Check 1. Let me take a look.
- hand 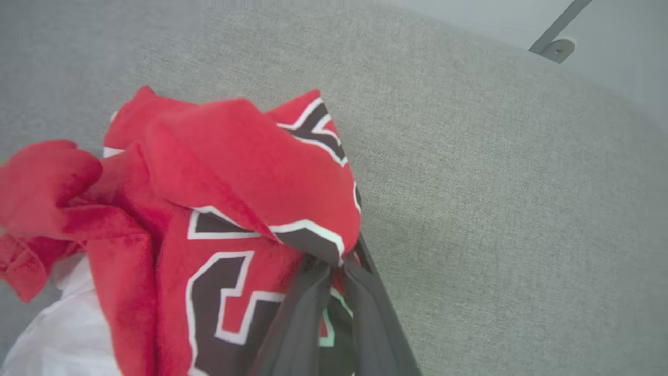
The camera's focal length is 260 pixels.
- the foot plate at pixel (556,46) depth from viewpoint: 44 cm
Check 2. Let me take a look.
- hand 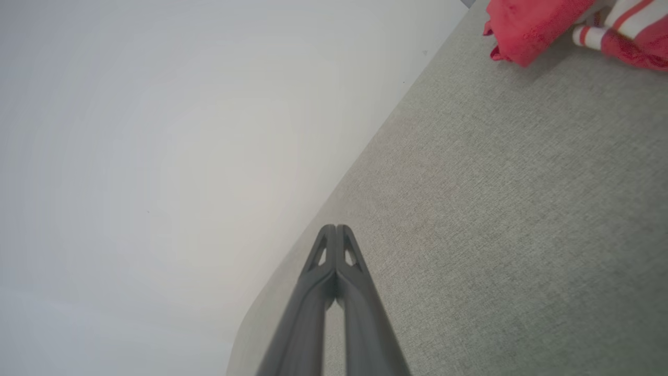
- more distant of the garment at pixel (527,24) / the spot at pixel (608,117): The garment at pixel (527,24)
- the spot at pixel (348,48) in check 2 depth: 48 cm
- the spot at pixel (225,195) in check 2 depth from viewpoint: 58 cm
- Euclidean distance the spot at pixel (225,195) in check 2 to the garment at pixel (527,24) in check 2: 57 cm
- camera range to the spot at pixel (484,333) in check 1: 17 cm
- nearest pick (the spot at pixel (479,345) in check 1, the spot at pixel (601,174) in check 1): The spot at pixel (479,345) in check 1
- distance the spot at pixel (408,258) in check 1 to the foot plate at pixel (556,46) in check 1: 54 cm
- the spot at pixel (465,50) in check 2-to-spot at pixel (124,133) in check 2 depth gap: 20 cm
